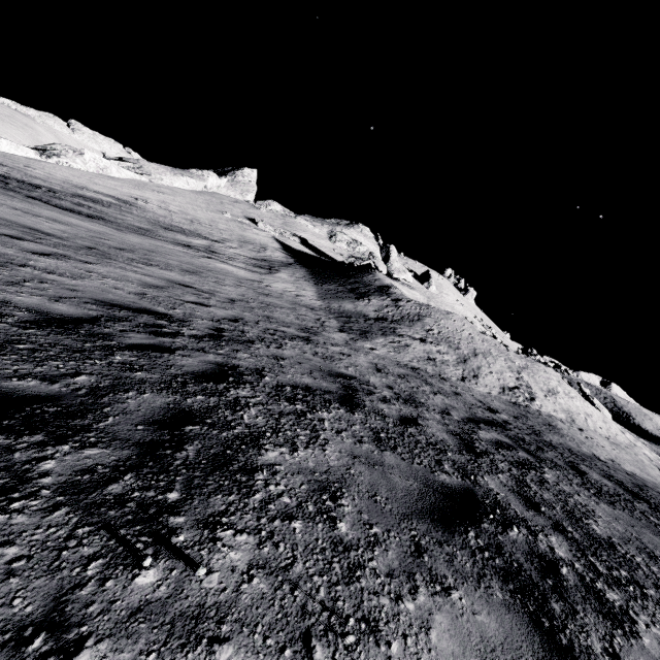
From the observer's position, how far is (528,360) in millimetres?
22875

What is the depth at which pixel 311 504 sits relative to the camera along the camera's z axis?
238 cm

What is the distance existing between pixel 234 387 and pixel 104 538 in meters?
2.49

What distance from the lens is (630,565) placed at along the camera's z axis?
3344 millimetres

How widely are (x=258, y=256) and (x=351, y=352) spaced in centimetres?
1850

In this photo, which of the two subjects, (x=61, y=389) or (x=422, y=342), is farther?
(x=422, y=342)

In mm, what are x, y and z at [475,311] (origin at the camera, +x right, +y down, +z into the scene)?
(30013, -3712, 67875)

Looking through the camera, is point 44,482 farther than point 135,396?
No

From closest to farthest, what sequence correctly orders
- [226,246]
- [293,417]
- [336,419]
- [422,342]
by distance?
[293,417]
[336,419]
[422,342]
[226,246]

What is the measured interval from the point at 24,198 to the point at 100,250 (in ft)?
18.7

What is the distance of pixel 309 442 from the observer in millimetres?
3348

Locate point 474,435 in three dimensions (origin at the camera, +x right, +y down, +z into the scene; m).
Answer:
(2.81, 2.05, 6.39)

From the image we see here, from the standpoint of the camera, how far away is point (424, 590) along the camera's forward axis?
1976 mm

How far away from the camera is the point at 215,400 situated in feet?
11.4

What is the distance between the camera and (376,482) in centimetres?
308

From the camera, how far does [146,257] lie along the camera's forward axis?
1139cm

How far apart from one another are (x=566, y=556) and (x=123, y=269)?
10.1 meters

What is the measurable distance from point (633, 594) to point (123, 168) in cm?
4022

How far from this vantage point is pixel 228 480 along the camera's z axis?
90.0 inches

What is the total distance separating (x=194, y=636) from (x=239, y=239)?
98.9 ft

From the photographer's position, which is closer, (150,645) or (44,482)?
(150,645)

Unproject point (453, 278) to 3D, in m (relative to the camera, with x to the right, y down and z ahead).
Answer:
(29.78, -12.34, 79.75)

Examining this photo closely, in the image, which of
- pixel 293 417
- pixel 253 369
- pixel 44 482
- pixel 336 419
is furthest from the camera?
pixel 253 369
